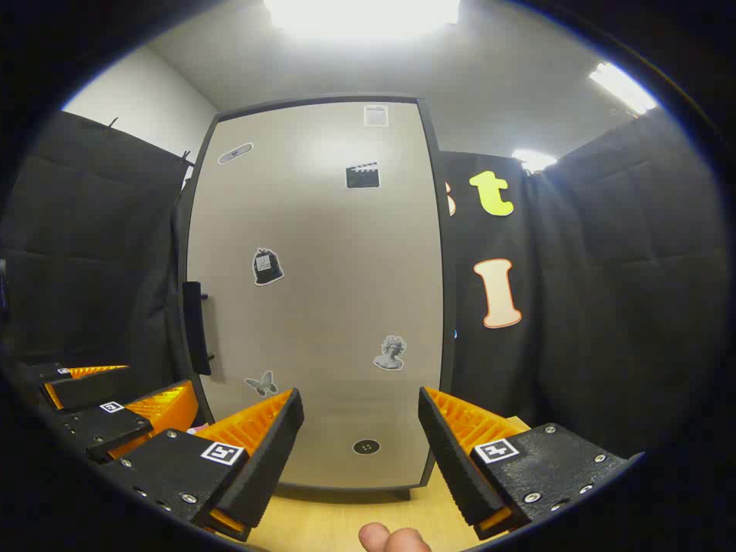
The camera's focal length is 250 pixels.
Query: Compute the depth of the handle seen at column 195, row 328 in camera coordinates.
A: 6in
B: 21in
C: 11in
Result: C: 11in
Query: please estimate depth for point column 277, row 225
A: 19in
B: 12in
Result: B: 12in
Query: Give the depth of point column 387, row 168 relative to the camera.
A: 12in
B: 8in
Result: A: 12in
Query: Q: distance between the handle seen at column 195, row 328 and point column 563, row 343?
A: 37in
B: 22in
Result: A: 37in
